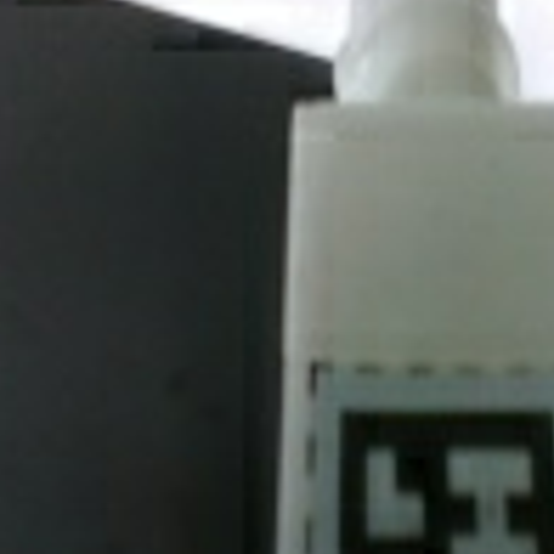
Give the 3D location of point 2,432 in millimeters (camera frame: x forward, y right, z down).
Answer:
(313, -91, 30)

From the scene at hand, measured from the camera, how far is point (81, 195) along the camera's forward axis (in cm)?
26.3

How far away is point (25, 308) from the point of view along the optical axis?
0.285 metres

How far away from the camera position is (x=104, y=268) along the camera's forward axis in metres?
0.276

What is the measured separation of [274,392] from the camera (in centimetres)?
29.6

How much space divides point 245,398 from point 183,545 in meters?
0.057

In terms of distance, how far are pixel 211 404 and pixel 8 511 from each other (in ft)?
0.275

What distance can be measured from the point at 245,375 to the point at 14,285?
71 millimetres

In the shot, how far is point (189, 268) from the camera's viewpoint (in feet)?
0.896

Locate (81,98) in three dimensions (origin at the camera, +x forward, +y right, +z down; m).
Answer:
(0.248, -0.051, -0.026)

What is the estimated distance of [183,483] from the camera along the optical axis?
1.054ft

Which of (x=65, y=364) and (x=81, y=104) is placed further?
(x=65, y=364)

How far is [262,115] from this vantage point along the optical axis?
24.7cm

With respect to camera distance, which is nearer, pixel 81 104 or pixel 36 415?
pixel 81 104

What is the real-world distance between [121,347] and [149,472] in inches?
1.52

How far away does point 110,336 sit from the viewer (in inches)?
11.36

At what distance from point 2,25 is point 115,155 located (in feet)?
0.112

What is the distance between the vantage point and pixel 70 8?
0.775ft

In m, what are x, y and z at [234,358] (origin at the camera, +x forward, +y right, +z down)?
(0.290, -0.014, 0.015)
